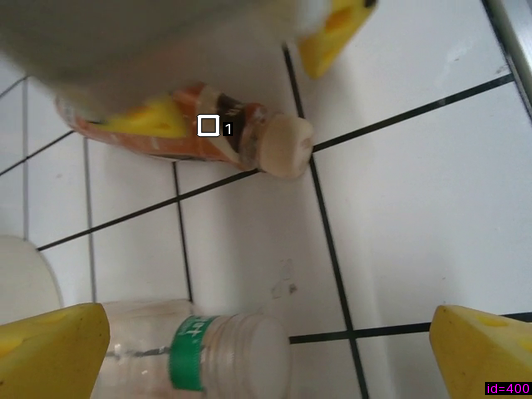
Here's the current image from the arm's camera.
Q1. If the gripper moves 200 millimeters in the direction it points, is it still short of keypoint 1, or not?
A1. Nope

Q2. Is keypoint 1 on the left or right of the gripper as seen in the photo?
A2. Left

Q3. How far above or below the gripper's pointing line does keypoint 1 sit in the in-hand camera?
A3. Up by 31 millimeters

